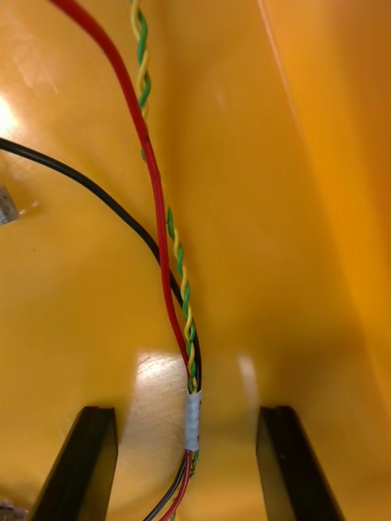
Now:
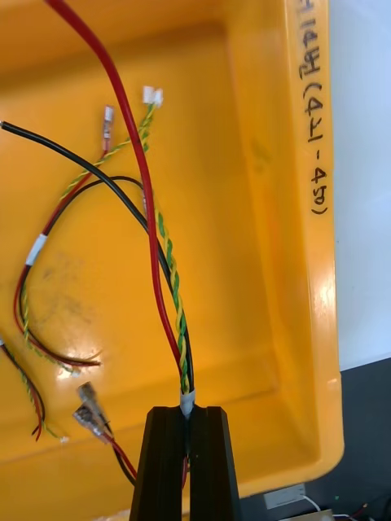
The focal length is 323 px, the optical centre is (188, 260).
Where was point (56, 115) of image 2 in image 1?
out of view
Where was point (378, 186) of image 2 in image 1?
out of view
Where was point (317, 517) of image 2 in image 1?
out of view
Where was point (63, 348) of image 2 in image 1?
out of view
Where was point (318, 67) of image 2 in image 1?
out of view
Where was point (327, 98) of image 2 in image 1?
out of view
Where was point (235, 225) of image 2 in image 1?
[255, 182]
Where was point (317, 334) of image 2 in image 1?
out of view
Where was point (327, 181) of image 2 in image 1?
out of view
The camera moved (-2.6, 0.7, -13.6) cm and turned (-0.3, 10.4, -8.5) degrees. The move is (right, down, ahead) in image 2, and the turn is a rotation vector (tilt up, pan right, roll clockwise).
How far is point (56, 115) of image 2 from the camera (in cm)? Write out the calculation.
Same point in image 1: out of view, so can't triangulate
Depth ≈ 16.8 cm
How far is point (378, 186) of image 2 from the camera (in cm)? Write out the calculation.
Same point in image 1: out of view, so can't triangulate
Depth ≈ 21.4 cm
